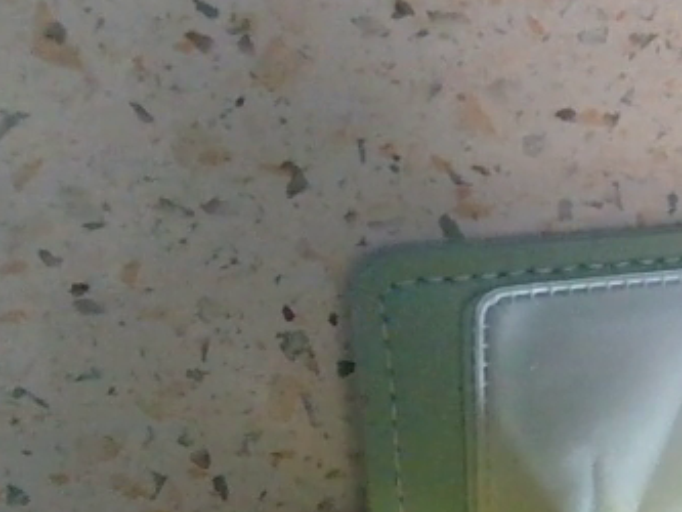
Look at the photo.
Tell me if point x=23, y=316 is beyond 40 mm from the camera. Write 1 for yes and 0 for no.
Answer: 1
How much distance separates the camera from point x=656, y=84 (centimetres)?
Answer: About 8.3 cm.
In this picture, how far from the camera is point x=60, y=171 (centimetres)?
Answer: Depth: 8.3 cm.
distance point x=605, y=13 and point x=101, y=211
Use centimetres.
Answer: About 5.6 cm apart.
